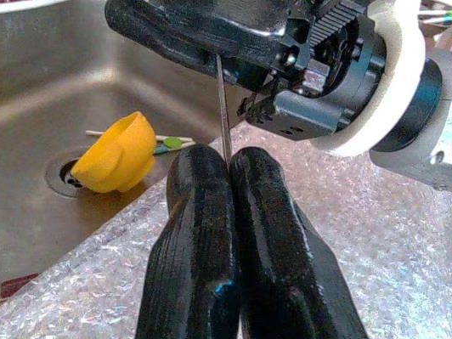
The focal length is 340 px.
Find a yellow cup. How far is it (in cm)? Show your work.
Position in the image: (117, 151)
Edge pixels: (91, 190), (151, 126)
Size in pixels = √((151 - 91)² + (190 - 126)²) = 88 px
Actual size ≈ 10.1 cm
Depth = focal length · actual size / size in pixels = 340 · 10.1 / 88 = 39.0 cm
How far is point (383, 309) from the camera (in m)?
0.180
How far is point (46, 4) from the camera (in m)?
0.429
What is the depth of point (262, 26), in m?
0.105
